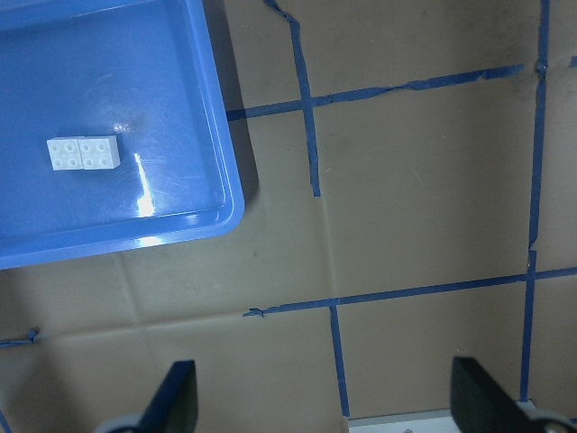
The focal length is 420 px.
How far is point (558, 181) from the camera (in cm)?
46.1
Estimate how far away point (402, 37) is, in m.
0.412
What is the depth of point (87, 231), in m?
0.485
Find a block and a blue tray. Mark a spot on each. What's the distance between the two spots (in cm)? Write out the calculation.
Block: pixel (99, 151), depth ≈ 43.5 cm
Blue tray: pixel (121, 68), depth ≈ 42.4 cm
Difference in the image plane ≈ 8.7 cm
Depth difference = 43.5 − 42.4 = 1.1 cm
Total distance = √(difference in the image plane² + depth difference²) = √(8.7² + 1.1²) = 8.8 cm
